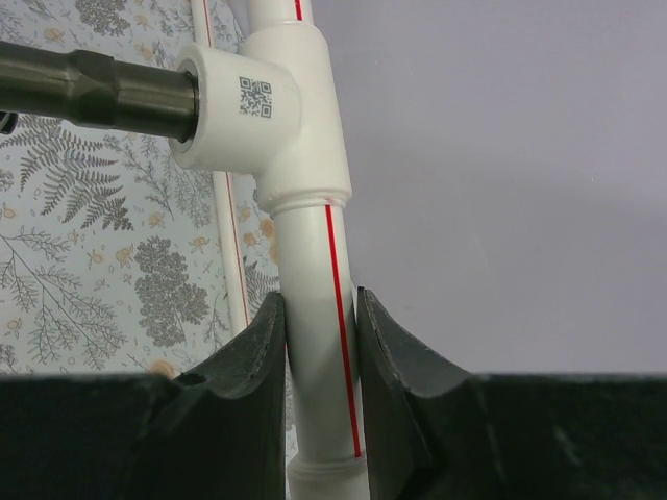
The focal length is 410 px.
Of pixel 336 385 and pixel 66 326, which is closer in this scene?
pixel 336 385

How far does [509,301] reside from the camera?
0.578 meters

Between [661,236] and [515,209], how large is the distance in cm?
15.3

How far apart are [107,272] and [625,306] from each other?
60.6 cm

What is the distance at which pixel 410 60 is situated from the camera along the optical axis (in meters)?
0.519

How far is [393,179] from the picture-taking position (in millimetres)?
605

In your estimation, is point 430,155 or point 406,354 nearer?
point 406,354

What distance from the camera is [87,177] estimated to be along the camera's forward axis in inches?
17.53

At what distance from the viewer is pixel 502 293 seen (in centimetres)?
57.8

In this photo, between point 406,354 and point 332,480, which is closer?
point 406,354

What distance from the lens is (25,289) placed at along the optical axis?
15.31 inches

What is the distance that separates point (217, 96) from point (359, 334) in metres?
0.082

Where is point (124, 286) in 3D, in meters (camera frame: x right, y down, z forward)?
(-0.231, 0.040, 0.453)

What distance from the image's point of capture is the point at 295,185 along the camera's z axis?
0.131 metres

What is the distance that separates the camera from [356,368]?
134mm

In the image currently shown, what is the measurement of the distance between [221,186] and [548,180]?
0.419 m

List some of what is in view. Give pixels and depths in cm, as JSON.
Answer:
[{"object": "QR-marked tee", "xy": [261, 104], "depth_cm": 12.3}, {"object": "red-striped pipe", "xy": [313, 260], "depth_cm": 13.2}, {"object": "dark metal faucet", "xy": [94, 89], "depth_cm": 10.4}]

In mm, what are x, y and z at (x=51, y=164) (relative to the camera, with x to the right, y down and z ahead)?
(-294, -92, 423)
